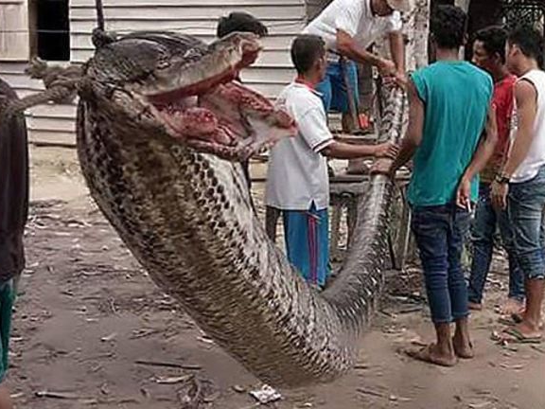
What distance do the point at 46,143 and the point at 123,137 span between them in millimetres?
12053

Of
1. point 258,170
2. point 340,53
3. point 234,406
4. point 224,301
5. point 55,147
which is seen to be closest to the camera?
point 224,301

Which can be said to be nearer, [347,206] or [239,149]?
[239,149]

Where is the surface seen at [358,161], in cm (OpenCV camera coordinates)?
(60, -30, 703)

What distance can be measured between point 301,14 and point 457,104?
7.18 meters

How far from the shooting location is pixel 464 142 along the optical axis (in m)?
5.36

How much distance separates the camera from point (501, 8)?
14325 mm

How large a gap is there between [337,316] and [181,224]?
1.36 metres

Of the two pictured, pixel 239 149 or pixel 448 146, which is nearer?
pixel 239 149

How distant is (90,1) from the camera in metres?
13.5

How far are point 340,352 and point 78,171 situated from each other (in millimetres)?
9179

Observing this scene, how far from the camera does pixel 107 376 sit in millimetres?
5374

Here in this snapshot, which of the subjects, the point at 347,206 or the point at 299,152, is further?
the point at 347,206

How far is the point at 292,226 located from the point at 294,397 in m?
0.91

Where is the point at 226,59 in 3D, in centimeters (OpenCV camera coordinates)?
(-10, -31, 213)

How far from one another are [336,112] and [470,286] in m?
1.79

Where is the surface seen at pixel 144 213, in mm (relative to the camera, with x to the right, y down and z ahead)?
(-308, 22, 2398)

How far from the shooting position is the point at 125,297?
271 inches

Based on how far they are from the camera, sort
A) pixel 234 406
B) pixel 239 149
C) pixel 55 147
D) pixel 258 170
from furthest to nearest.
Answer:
pixel 55 147
pixel 258 170
pixel 234 406
pixel 239 149

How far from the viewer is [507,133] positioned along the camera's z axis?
21.0 feet

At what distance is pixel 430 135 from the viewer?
5.33 meters

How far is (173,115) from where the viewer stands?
2.16 meters

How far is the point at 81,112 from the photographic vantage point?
229cm
